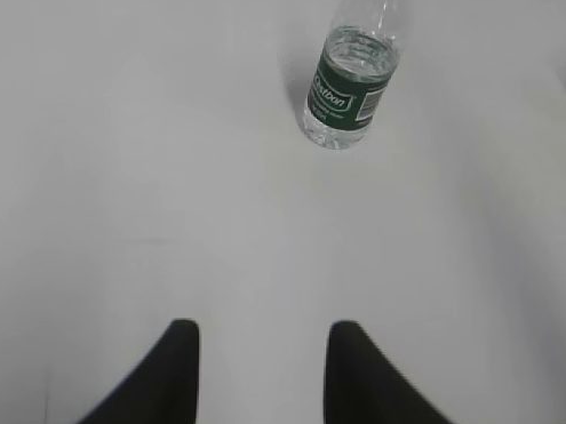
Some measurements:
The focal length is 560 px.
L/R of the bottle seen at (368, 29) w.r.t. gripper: right
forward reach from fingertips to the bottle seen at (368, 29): 314 mm
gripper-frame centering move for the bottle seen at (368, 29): 73 mm to the right, then 41 mm up
